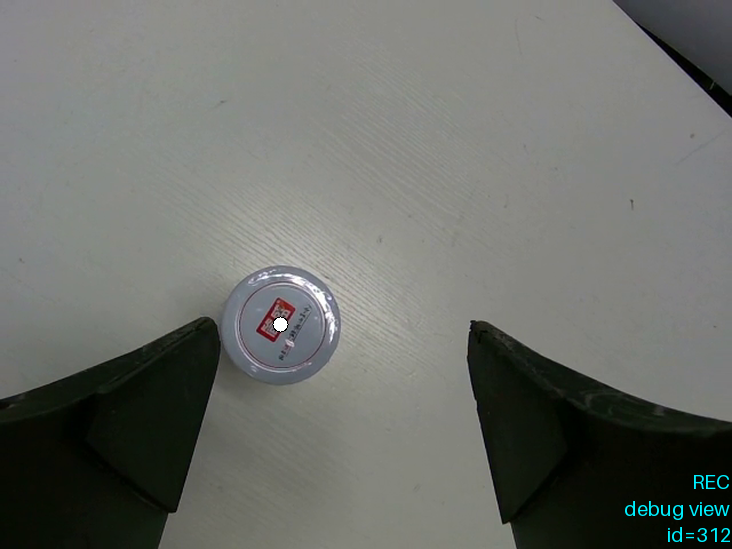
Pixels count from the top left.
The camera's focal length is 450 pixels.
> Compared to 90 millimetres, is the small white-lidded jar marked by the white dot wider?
No
